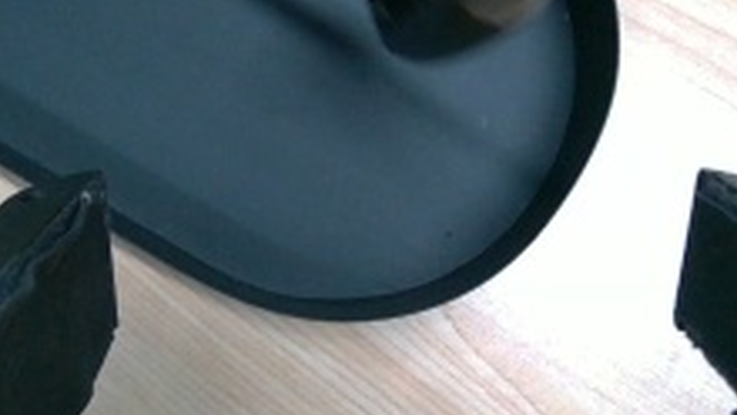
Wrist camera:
Does the spot at (115, 225) sit beyond the 0.3 metres mark from the camera? (yes/no)
=> No.
how far away is the spot at (500, 192) from the camera in this shot
=> 0.231 metres.
So how far is the spot at (135, 242) from the spot at (115, 225)?
=> 0.008 metres.
Please report the distance between the lens and the spot at (463, 296).
=> 0.230 metres.
